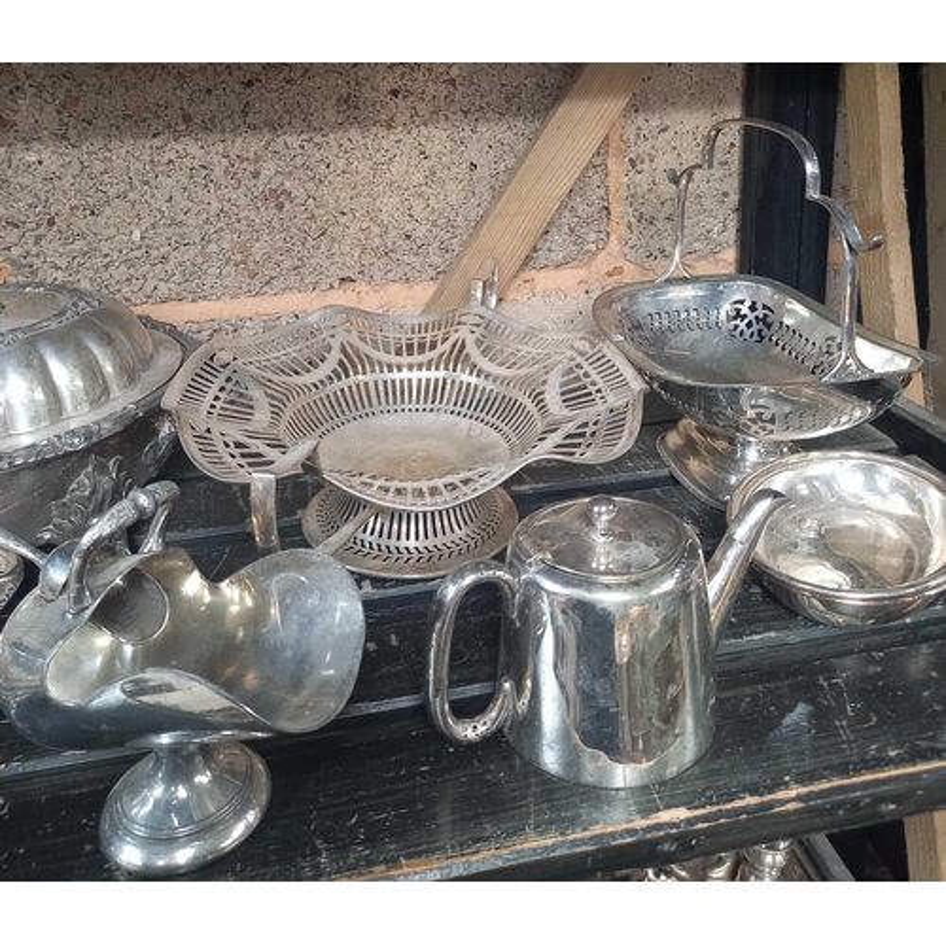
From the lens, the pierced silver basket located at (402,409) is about 934 millimeters away.
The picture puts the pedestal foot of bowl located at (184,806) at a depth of 702 millimeters.
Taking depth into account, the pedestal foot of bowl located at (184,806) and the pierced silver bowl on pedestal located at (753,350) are 503 millimeters apart.
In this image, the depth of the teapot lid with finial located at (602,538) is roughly 714 millimeters.
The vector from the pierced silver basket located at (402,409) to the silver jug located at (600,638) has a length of 286 millimeters.
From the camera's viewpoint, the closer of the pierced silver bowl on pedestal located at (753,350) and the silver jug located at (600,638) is the silver jug.
